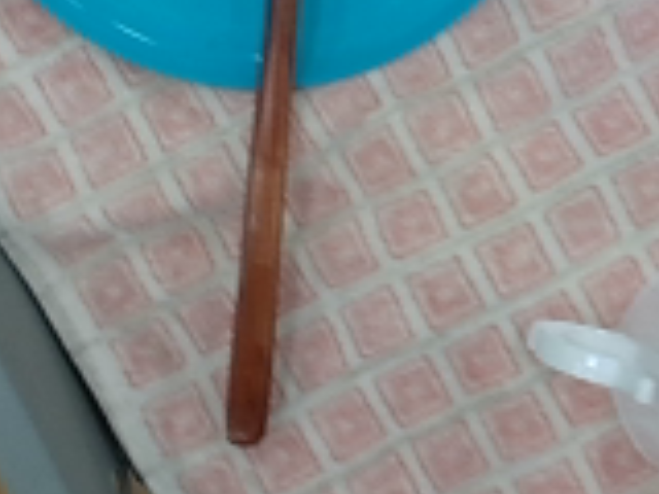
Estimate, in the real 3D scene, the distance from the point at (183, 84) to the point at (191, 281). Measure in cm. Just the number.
5.9

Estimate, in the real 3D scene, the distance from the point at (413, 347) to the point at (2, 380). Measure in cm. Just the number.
11.4

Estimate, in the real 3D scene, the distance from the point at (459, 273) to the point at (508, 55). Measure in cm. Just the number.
6.4

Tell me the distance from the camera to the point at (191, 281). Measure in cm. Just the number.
37.6

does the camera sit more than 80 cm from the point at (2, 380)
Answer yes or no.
no

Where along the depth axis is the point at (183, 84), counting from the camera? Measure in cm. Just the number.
36.4

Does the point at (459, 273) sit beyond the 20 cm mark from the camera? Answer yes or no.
yes

